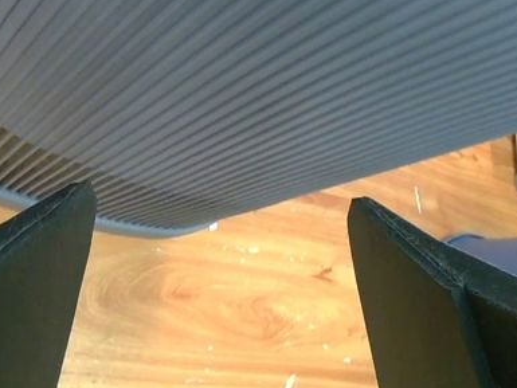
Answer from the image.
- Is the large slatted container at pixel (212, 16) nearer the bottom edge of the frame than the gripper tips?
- no
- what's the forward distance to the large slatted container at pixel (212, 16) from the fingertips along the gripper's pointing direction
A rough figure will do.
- 0.04 metres
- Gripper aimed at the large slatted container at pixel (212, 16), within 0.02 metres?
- no
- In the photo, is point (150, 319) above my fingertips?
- no
